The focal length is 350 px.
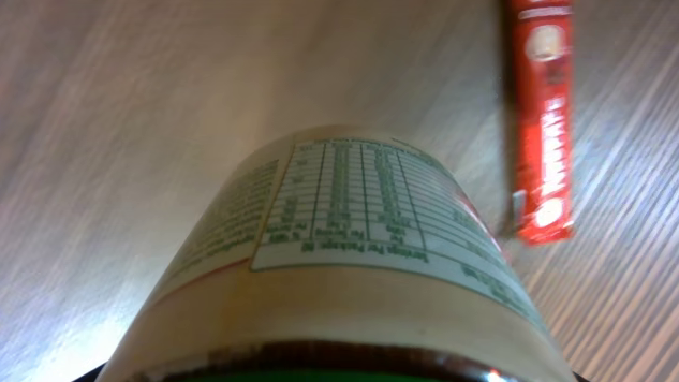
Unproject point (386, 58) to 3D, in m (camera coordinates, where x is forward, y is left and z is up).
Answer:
(0.169, -0.023, 0.064)

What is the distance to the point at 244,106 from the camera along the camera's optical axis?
16.1 centimetres

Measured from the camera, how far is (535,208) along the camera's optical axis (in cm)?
18.9

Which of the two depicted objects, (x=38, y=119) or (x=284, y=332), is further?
(x=38, y=119)

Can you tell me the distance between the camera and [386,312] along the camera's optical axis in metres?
0.045

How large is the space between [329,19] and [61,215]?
151mm

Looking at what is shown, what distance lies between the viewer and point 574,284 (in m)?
0.213

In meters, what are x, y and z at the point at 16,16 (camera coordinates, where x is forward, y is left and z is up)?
(0.139, 0.131, 0.071)

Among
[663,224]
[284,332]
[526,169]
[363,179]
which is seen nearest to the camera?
[284,332]

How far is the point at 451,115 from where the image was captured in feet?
0.589

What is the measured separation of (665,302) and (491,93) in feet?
0.620

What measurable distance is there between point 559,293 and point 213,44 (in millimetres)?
237

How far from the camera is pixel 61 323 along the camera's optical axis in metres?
0.163

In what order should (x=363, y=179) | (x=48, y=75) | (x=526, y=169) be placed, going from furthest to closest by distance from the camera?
(x=526, y=169)
(x=48, y=75)
(x=363, y=179)

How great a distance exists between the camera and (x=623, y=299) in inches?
8.74

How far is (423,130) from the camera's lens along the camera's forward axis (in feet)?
0.586

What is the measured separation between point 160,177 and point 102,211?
0.031 meters

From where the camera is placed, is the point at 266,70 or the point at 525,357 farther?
the point at 266,70

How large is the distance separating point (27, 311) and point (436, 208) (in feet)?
0.639

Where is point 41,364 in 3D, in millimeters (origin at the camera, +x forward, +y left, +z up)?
(165, 143, -83)

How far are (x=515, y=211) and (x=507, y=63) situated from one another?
8.0 centimetres

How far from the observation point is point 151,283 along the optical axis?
16.8cm

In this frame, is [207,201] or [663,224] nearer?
[207,201]
